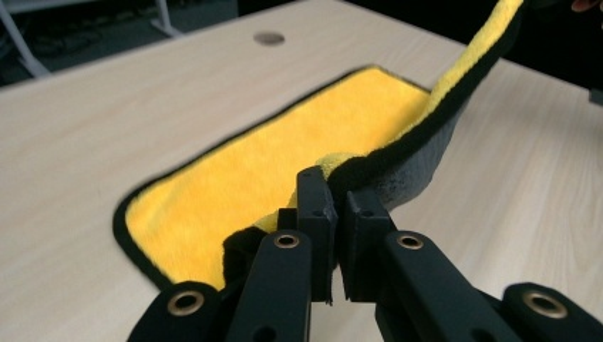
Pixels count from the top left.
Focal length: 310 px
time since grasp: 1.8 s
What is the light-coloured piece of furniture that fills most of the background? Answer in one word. Table
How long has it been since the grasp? 1.8 seconds
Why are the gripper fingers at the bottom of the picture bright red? They aren't red; the gripper fingers are black.
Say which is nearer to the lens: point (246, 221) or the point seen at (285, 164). Point (246, 221)
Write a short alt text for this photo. A black robot gripper holds part of a yellow and grey cloth with black edging over a light wood-look table.
